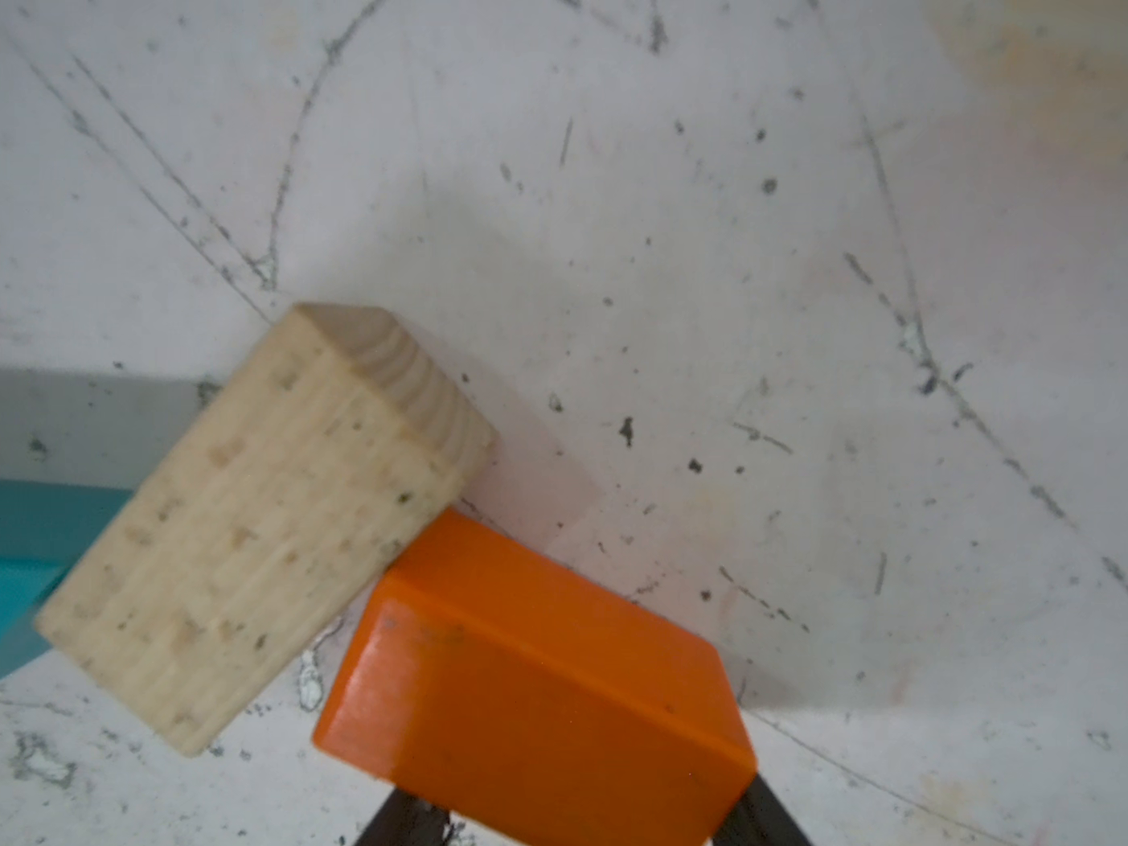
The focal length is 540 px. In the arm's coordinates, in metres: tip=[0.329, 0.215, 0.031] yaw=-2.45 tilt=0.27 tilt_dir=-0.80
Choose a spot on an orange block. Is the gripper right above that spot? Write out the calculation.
Orange block: pixel (535, 693)
Going straight down, the gripper lands at: (575, 784)
Error right in the picture ≈ -0.005 m
Error up in the picture ≈ 0.026 m
Picture right, in the arm's axes = (cos(yaw), sin(yaw)) = (cos(-2.45), sin(-2.45)) = (-0.770, -0.638)
Picture up, in the arm's axes = (-sin(yaw), cos(yaw)) = (0.638, -0.770)
Move = error right * picture right + error up * picture up = -0.005 * (-0.770, -0.638) + 0.026 * (0.638, -0.770) = (0.020, -0.017) m
Target = tip + move = (0.329, 0.215) + (0.020, -0.017) = (0.349, 0.198) m
Length of the move = sqrt(0.020^2 + (-0.017)^2) = 0.026 m
Lined up (within 0.02 m)? 0.026 >= 0.02, so no
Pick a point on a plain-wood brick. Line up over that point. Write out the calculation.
Plain-wood brick: pixel (259, 534)
Going straight down, the gripper lands at: (575, 784)
Error right in the picture ≈ -0.041 m
Error up in the picture ≈ 0.046 m
Picture right, in the arm's axes = (cos(yaw), sin(yaw)) = (cos(-2.45), sin(-2.45)) = (-0.770, -0.638)
Picture up, in the arm's axes = (-sin(yaw), cos(yaw)) = (0.638, -0.770)
Move = error right * picture right + error up * picture up = -0.041 * (-0.770, -0.638) + 0.046 * (0.638, -0.770) = (0.061, -0.009) m
Target = tip + move = (0.329, 0.215) + (0.061, -0.009) = (0.390, 0.206) m
Length of the move = sqrt(0.061^2 + (-0.009)^2) = 0.062 m
Already lined up (within 0.02 m)? 0.062 >= 0.02, so no
